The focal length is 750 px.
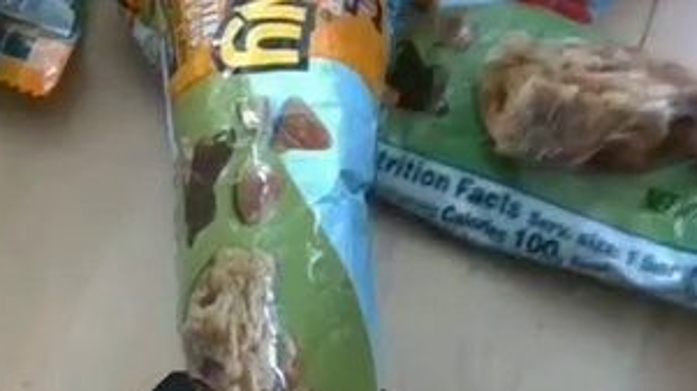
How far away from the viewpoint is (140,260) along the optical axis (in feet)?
0.41

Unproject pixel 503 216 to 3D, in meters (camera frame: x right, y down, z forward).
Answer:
(0.023, 0.004, 0.123)

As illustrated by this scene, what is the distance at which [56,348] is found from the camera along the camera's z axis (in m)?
0.12

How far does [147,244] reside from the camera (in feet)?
0.41

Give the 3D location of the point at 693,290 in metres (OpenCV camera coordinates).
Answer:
(0.047, 0.014, 0.115)

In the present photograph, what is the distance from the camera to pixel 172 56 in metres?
0.11

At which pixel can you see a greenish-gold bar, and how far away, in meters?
(274, 200), 0.093 meters

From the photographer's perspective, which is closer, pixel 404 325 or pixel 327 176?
pixel 327 176

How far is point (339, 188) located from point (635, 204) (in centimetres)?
4.7

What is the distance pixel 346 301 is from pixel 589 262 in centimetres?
4.6

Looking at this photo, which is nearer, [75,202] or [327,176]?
[327,176]

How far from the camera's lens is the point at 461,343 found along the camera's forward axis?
123 mm

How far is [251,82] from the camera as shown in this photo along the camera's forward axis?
100mm

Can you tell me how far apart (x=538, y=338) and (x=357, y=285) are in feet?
0.14

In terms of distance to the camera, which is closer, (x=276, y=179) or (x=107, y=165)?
(x=276, y=179)

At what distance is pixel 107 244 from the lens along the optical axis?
126 millimetres

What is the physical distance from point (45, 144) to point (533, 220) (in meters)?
0.09

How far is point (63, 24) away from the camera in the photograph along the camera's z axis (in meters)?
0.13
